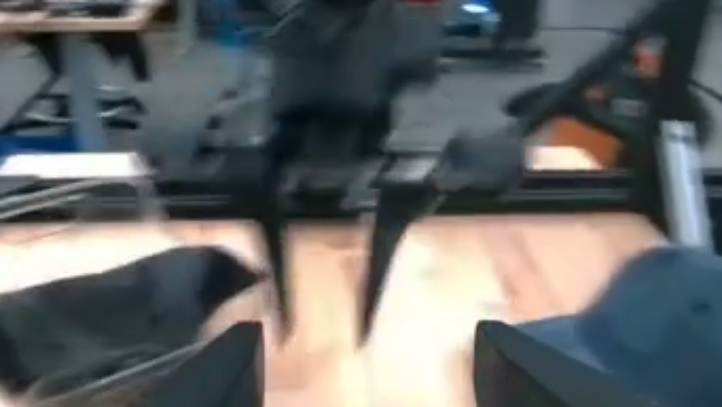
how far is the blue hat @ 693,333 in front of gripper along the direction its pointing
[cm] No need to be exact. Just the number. 30
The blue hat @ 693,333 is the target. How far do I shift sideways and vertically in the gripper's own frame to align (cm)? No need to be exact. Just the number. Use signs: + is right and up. [+24, -15]
